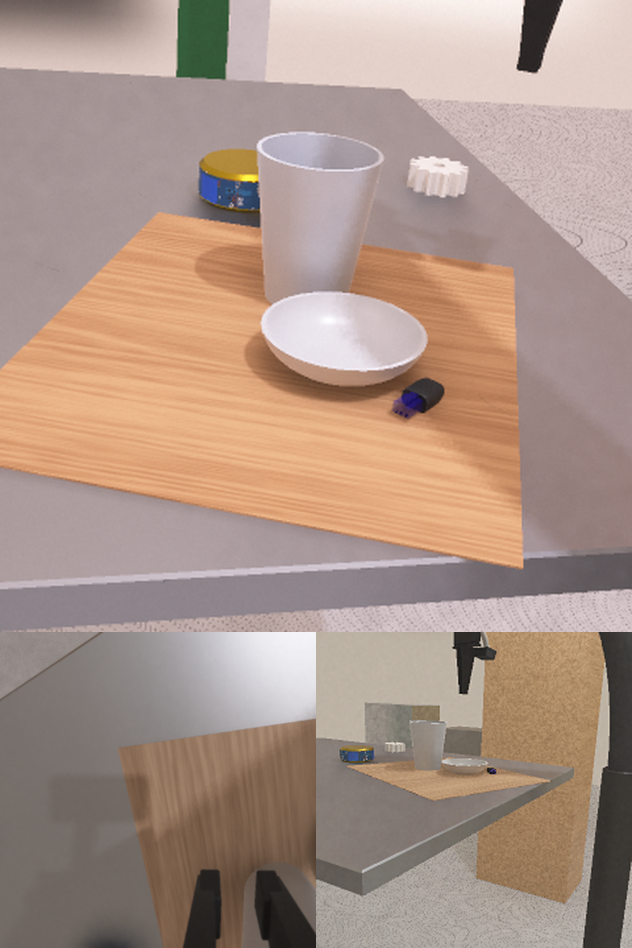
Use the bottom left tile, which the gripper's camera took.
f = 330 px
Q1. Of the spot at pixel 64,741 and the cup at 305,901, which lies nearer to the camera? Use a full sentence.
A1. Of the spot at pixel 64,741 and the cup at 305,901, the lower depth value goes to the cup at 305,901.

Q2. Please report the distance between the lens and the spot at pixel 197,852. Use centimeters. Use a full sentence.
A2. Measured from the camera, the spot at pixel 197,852 is 29.6 centimetres away.

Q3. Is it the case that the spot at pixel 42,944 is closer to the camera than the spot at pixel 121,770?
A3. no

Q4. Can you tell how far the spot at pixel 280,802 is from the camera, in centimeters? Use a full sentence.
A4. The camera is separated from the spot at pixel 280,802 by 27.0 centimetres.

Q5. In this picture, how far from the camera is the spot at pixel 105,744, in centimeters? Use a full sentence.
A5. In this image, the depth of the spot at pixel 105,744 is roughly 28.0 centimetres.

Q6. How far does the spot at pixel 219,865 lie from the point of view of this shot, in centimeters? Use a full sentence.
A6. From the look of it, the spot at pixel 219,865 is 29.6 centimetres from the camera.

